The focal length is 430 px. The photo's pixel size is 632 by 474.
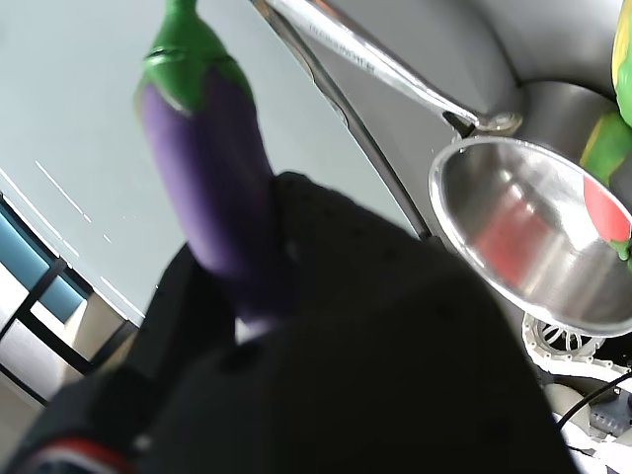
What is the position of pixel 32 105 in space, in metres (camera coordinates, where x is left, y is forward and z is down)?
(0.379, 0.458, -0.187)

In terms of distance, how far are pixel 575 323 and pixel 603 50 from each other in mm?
238

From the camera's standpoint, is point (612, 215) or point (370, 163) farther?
point (370, 163)

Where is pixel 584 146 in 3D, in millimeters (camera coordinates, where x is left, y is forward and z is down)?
(-165, 201, -55)

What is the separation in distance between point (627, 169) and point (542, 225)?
0.191 meters

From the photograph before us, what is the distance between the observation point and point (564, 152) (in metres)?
0.200

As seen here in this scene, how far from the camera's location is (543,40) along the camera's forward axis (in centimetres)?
24.1

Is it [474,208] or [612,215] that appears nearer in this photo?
[612,215]

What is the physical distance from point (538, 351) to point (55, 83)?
0.670m

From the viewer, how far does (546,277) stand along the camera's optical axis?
36.2 cm

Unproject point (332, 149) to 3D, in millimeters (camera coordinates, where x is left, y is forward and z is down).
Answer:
(-36, 578, -124)

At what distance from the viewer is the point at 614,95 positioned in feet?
0.719

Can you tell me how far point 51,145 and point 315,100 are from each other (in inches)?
14.66

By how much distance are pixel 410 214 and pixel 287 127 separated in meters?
0.218

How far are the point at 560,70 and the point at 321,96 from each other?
0.343m

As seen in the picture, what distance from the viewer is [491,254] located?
1.244 feet

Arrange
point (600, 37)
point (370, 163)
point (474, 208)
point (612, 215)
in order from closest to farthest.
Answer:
point (600, 37)
point (612, 215)
point (474, 208)
point (370, 163)

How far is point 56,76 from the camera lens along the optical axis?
0.446m

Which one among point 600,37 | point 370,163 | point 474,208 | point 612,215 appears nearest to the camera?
point 600,37

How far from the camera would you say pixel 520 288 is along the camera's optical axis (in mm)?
368

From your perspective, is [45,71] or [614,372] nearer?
[614,372]

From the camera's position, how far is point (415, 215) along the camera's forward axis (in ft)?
2.033

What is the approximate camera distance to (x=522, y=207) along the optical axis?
1.242 ft
